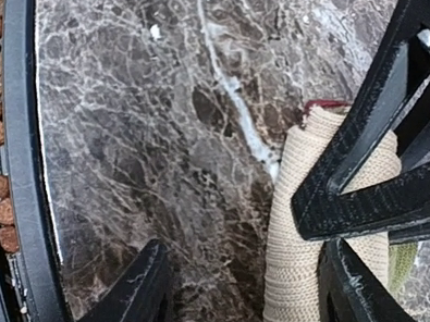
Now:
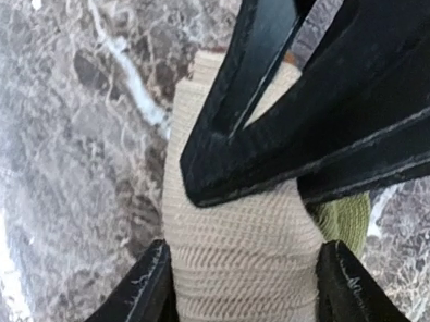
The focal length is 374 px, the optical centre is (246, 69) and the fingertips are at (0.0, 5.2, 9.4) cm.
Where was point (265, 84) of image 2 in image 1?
[374, 146]
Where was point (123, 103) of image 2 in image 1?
[235, 140]
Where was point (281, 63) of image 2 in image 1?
[388, 130]
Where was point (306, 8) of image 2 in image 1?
[414, 88]
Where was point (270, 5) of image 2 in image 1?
[392, 87]
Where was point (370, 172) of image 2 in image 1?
out of view
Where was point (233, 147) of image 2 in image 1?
[354, 200]
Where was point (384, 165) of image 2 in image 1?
out of view
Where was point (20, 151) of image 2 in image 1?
[139, 178]
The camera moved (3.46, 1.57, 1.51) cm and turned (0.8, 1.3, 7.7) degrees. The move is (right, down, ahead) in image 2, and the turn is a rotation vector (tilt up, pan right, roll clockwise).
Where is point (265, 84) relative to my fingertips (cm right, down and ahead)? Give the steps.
In image 1: (374, 146)
Lens distortion: too large to triangulate
Depth by eye ~ 8.9 cm
Right of the camera = (x - centre x) * depth / focal length = (265 - 246) * 8.9 / 374 = 0.5 cm
Down from the camera = (y - centre y) * depth / focal length = (84 - 69) * 8.9 / 374 = 0.4 cm
From the fingertips = (right, down, depth) - fingertips = (0.5, 0.4, 8.9) - (0.0, 5.2, 9.4) = (0.5, -4.8, -0.5) cm
Between the fingers? no
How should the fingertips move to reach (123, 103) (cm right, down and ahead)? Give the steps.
In image 1: (235, 140)
Lens distortion: small
Without the rotation = (235, 140) rotated by (-0.8, -1.3, -7.7) degrees = (236, 147)
Parallax in x = 236 - 123 = 113 px
Pixels from centre = 236 - 246 = -10 px
Depth = (focal length * move right - pixels from centre * move ahead) / parallax = (374 * 3.46 - (-10) * 1.51) / 113 = (1294.04 - (-15.1)) / 113 = 1309.14 / 113 = 11.6 cm
Right of the camera ~ -4.0 cm
Down from the camera ~ 1.1 cm
From the fingertips = (right, down, depth) - fingertips = (-4.0, 1.1, 11.6) - (0.0, 5.2, 9.4) = (-4.0, -4.1, 2.2) cm
Between the fingers? no
